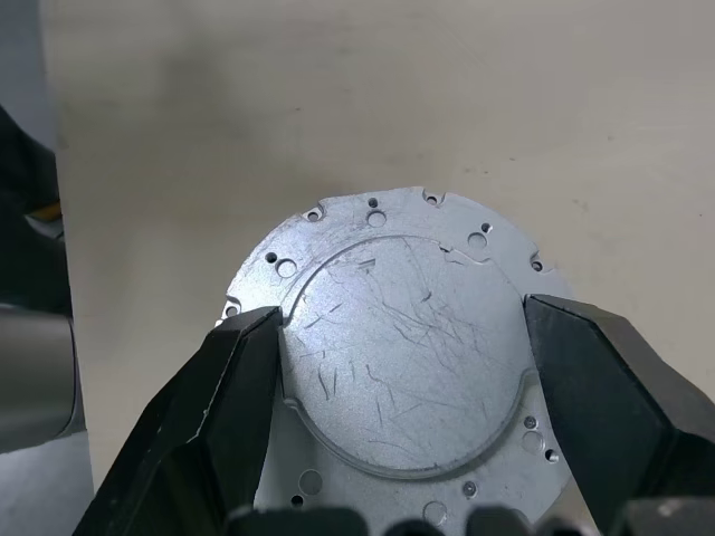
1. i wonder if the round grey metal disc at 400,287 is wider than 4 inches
No.
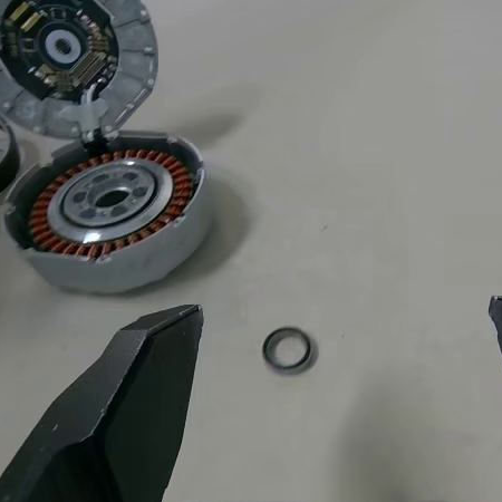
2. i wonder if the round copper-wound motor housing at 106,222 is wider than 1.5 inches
Yes.
